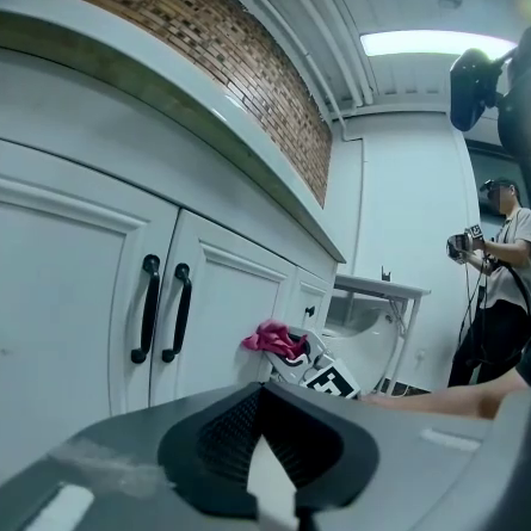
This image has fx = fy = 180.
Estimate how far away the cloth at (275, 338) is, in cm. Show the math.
True size ≈ 9.8 cm
Edge pixels: (254, 332), (304, 346)
Apparent size = sqrt((304 - 254)^2 + (346 - 332)^2) = 52 px
Depth = focal length * true size / apparent size = 180 * 9.8 / 52 = 33.9 cm
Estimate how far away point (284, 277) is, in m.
0.39
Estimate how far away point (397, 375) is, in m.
0.74
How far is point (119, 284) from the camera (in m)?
0.16
